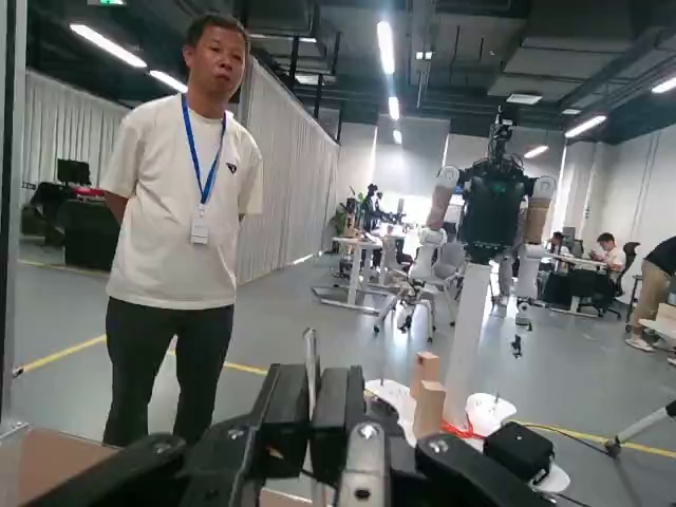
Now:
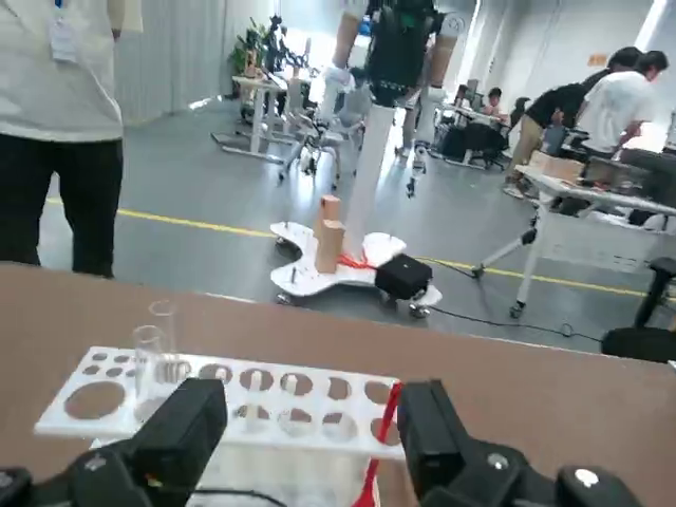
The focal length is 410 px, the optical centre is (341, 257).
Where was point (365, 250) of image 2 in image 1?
[470, 415]
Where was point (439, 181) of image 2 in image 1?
[546, 331]
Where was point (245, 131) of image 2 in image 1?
[343, 284]
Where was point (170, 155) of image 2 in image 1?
[274, 308]
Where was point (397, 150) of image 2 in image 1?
[494, 298]
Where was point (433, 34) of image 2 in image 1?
[526, 197]
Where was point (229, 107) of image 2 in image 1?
[329, 262]
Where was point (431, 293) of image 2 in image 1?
[555, 474]
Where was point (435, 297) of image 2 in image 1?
[561, 481]
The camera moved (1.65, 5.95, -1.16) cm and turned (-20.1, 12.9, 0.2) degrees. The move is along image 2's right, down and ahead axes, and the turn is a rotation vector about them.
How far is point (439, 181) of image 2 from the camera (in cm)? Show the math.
Match in image 1: (546, 331)
Lens distortion: small
With the camera's turn undone = (546, 331) rotated by (20.1, -12.9, -0.2) degrees = (440, 184)
Parallax in y = 184 - 181 = 3 px, too small to triangulate
Depth ~ 507.5 cm
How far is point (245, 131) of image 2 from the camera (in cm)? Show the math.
Match in image 1: (343, 284)
Lens distortion: small
With the camera's turn undone = (343, 284) rotated by (20.1, -12.9, -0.2) degrees = (246, 135)
Parallax in y = 135 - 131 = 4 px, too small to triangulate
Depth ~ 554.1 cm
